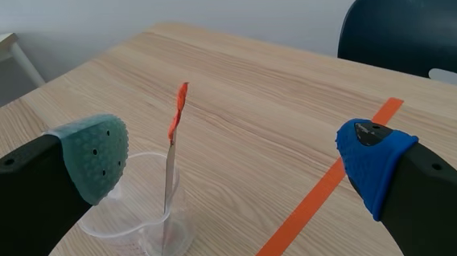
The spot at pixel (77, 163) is nine inches above the tabletop.
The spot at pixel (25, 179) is nine inches above the tabletop.
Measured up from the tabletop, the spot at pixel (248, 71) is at zero inches.
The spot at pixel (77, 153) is nine inches above the tabletop.
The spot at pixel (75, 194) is nine inches above the tabletop.
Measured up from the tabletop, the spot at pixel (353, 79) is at zero inches.
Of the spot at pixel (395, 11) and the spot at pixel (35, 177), the spot at pixel (35, 177) is higher.
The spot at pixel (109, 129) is nine inches above the tabletop.
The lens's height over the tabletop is eleven inches.
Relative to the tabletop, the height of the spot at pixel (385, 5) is two inches.
